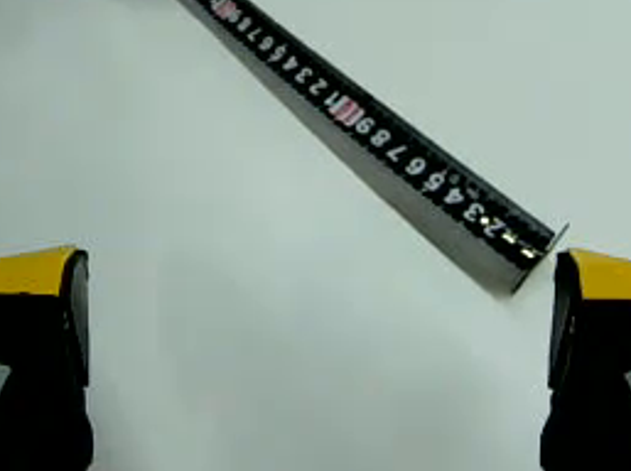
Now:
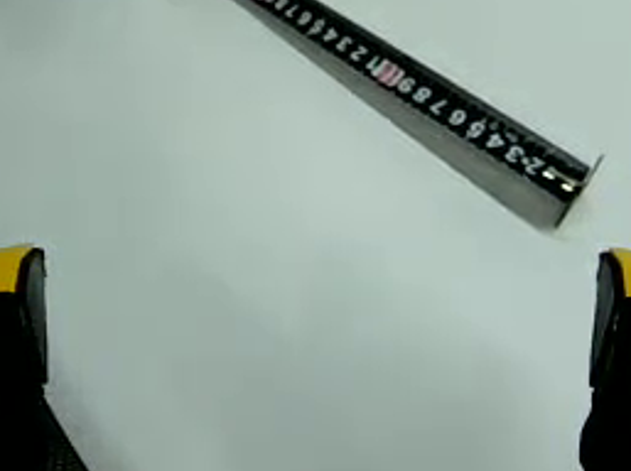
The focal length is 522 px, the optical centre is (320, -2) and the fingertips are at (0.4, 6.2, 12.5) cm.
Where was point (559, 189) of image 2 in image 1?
[518, 256]
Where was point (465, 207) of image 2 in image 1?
[420, 260]
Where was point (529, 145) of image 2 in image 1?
[490, 204]
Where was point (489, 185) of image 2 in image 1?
[445, 244]
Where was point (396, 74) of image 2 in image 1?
[355, 113]
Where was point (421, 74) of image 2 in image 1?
[381, 115]
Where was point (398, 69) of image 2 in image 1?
[358, 108]
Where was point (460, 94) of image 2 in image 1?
[420, 140]
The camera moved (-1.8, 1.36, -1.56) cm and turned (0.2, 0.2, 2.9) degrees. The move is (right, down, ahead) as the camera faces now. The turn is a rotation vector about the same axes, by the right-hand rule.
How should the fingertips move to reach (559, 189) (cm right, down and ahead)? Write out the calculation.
In image 1: (518, 256)
Lens distortion: too large to triangulate
Estimated depth ≈ 17.3 cm
Right of the camera ≈ 9.0 cm
Down from the camera ≈ 7.2 cm
From the fingertips = (right, down, depth) − fingertips = (9.0, 7.2, 17.3) − (0.4, 6.2, 12.5) = (8.6, 1.0, 4.8) cm
Is that point where the fingertips would close? no
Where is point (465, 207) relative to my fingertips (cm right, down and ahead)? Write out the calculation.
In image 1: (420, 260)
Lens distortion: too large to triangulate
Estimated depth ≈ 18.7 cm
Right of the camera ≈ 5.7 cm
Down from the camera ≈ 8.2 cm
From the fingertips = (right, down, depth) − fingertips = (5.7, 8.2, 18.7) − (0.4, 6.2, 12.5) = (5.3, 2.0, 6.2) cm
Is that point where the fingertips would close? no
